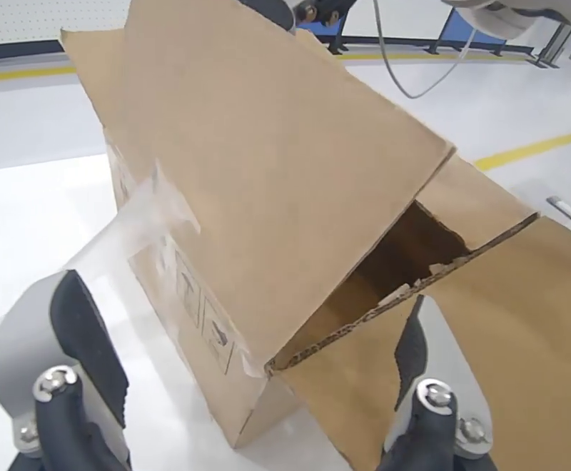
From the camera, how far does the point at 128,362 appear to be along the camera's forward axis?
0.293 metres

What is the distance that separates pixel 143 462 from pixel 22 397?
22.1 centimetres

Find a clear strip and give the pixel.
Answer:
(122, 240)

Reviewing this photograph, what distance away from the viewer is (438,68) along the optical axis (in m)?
3.580

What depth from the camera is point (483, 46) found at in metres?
4.301

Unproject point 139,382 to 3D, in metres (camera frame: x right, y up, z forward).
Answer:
(-0.132, -0.133, 0.282)

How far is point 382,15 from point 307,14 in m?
3.649

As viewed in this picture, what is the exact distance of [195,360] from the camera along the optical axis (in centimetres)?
26.6

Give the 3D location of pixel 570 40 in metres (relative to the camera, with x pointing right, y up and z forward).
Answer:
(3.791, 2.607, 4.883)

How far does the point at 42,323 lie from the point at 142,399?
236mm

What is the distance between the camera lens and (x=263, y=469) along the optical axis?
0.844 ft

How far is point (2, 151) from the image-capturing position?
1.372 m

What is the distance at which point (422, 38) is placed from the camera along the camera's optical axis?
370.7cm

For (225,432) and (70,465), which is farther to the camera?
(225,432)

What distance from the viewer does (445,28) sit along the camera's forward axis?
148.86 inches

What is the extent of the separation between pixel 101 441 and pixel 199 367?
0.207 m

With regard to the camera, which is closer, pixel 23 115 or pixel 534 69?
pixel 23 115

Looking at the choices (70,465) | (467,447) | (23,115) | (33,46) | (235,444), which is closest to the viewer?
(70,465)
